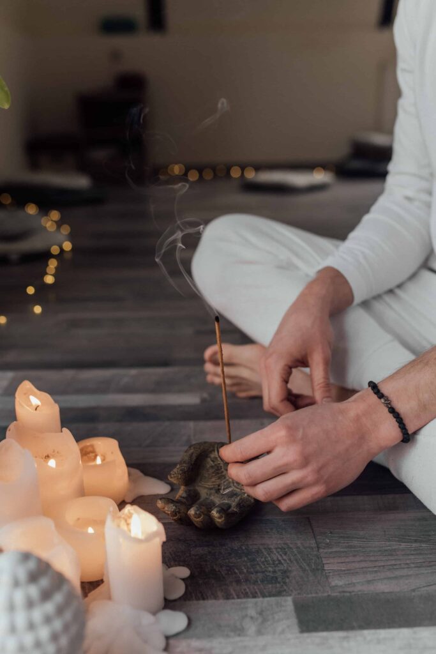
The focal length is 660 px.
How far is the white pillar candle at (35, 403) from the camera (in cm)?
103.2
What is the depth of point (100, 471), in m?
1.022
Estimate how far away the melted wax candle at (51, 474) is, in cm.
93.7
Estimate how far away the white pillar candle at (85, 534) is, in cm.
88.1
